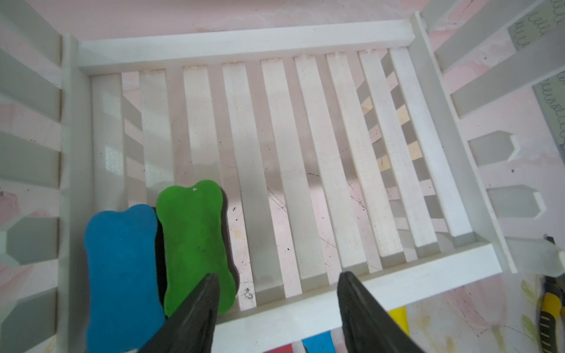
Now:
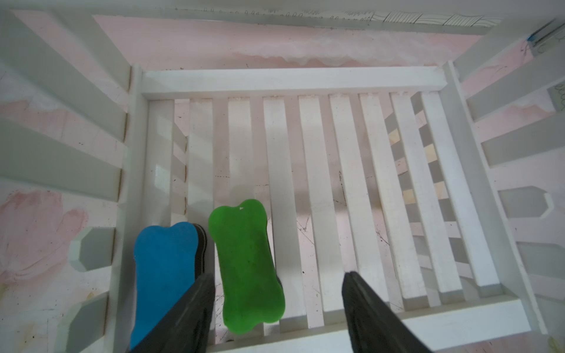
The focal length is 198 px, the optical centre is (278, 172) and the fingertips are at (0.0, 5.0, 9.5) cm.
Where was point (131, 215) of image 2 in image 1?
[78, 202]
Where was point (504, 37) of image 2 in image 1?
out of view
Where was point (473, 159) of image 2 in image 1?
[443, 112]
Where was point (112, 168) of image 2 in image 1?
[48, 152]
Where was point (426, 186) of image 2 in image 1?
[398, 144]
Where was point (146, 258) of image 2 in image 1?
[98, 246]
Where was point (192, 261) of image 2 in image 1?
[152, 245]
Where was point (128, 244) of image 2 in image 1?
[76, 234]
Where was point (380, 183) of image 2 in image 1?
[352, 144]
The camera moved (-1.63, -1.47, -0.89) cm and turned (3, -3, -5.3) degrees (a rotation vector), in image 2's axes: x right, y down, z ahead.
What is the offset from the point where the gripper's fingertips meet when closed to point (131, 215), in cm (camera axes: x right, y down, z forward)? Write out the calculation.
Same point in image 1: (78, 202)
Lens distortion: small
Corrected for the turn = (78, 202) rotated by (-3, 3, 5.3) degrees = (94, 194)
Parallax in x = 94 − 131 = -37 px
Pixels from centre = 94 − 278 = -184 px
Depth = (focal length × move right − pixels from centre × move ahead) ÷ parallax = (198 × (-1.63) − (-184) × (-0.89)) ÷ (-37) = (-322.74 − 163.76) ÷ (-37) = -486.5 ÷ (-37) = 13.1 cm
Right of the camera ≈ -9.7 cm
Down from the camera ≈ 2.7 cm
From the fingertips = (right, down, depth) − fingertips = (-9.7, 2.7, 13.1) − (0.0, 5.0, 9.5) = (-9.7, -2.3, 3.6) cm
Between the fingers? no
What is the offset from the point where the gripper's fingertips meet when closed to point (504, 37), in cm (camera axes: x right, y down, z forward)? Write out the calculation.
Same point in image 1: out of view, so can't triangulate
Depth ≈ 15.2 cm
Right of the camera ≈ 17.4 cm
Down from the camera ≈ -9.7 cm
From the fingertips = (right, down, depth) − fingertips = (17.4, -9.7, 15.2) − (0.0, 5.0, 9.5) = (17.4, -14.7, 5.7) cm
Between the fingers? no
